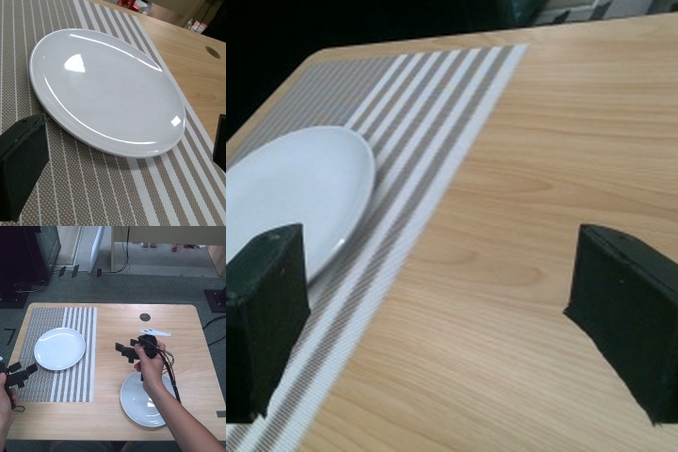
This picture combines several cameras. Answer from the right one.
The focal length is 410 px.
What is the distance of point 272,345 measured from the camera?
0.246 feet

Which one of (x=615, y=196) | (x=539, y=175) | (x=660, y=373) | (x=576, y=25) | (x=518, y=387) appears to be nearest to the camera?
(x=660, y=373)

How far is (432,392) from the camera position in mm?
209

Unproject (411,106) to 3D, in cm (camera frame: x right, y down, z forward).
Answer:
(-3.8, -11.1, 37.9)

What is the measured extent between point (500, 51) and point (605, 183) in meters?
0.193

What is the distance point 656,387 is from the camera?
2.95 inches

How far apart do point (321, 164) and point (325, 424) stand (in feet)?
0.760

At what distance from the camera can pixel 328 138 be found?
0.374 m

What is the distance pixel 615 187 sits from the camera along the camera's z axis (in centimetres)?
25.1

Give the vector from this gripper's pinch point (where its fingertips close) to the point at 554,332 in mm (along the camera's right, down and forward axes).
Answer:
(54, 46, 97)

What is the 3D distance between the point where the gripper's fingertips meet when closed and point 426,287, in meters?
0.141

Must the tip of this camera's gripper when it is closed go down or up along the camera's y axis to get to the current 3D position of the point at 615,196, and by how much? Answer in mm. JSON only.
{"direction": "up", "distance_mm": 23}

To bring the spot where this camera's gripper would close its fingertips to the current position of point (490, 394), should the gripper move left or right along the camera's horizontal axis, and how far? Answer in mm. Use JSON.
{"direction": "right", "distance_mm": 22}

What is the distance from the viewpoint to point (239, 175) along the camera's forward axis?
383mm

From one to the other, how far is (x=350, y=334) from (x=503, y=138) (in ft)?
0.578

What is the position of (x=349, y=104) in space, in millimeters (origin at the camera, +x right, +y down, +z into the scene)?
(-108, -128, 421)

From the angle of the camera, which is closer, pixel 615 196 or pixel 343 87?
pixel 615 196

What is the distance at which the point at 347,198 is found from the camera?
326mm

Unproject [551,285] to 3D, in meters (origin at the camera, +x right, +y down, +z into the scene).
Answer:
(0.052, 0.032, 0.225)

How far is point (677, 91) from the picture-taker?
28.2 centimetres

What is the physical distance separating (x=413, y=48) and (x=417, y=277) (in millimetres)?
300

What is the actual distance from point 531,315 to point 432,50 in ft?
1.051

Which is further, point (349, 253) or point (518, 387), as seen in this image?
point (349, 253)

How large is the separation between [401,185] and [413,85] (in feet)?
0.447

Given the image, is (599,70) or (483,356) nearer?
(483,356)

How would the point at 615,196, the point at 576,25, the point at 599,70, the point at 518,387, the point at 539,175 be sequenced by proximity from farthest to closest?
1. the point at 576,25
2. the point at 599,70
3. the point at 539,175
4. the point at 615,196
5. the point at 518,387

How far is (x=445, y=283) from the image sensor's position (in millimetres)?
247
